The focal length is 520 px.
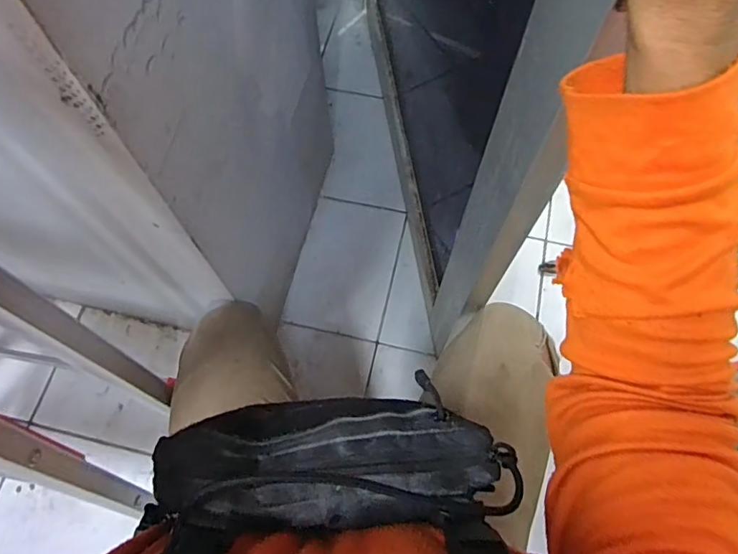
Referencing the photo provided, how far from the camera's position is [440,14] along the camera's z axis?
1386mm

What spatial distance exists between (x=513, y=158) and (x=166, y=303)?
0.641 metres

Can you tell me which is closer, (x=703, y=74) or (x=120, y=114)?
(x=703, y=74)

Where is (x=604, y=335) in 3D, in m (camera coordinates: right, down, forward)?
(0.148, 0.037, 0.324)

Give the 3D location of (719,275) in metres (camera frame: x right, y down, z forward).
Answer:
(0.192, -0.001, 0.284)

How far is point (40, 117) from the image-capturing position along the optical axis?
1.386 ft

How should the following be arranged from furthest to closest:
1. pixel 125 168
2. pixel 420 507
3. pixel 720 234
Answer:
pixel 125 168 → pixel 420 507 → pixel 720 234

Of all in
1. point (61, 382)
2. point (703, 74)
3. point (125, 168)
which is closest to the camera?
point (703, 74)

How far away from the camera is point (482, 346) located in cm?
66.8

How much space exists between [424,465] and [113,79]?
0.368 metres

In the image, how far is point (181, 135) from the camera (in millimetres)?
512

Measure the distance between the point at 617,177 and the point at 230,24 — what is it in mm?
474

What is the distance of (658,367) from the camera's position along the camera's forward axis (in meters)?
0.305

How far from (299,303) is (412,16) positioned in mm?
853

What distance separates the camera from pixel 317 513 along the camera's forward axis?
0.335 m

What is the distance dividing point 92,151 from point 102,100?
85 millimetres

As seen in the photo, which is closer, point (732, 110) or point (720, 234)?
point (732, 110)

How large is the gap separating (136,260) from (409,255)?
53.8 centimetres

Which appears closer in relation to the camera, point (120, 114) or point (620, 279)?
point (620, 279)

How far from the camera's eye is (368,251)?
1083mm

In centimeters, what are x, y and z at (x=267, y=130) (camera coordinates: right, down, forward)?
(-14.8, -21.5, 75.5)

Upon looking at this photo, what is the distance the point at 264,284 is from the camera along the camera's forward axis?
35.88 inches

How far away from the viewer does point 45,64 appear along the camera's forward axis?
352 millimetres
